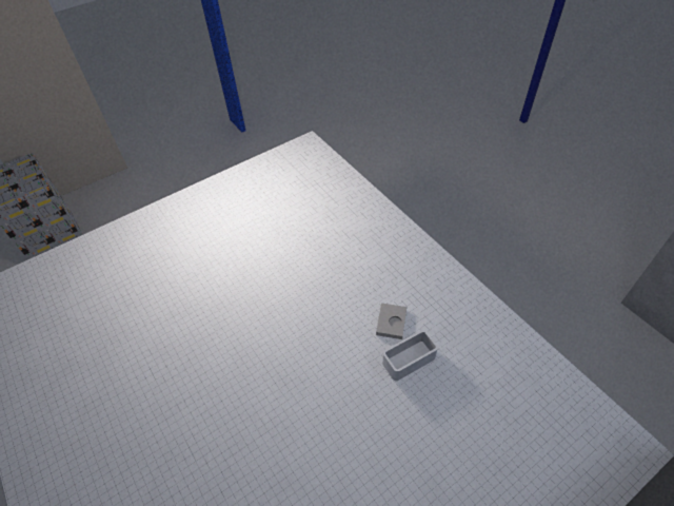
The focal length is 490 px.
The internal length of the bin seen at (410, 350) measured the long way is 97 mm.
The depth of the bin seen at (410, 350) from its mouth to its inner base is 41 mm.
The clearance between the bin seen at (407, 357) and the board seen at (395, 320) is 21 mm.
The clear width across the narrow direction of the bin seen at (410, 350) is 44 mm.
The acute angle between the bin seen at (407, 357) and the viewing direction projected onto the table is 63 degrees.
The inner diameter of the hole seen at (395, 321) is 29 mm.
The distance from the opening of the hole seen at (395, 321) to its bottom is 6 mm.
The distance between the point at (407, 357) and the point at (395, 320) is 89 mm.
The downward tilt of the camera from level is 51 degrees.
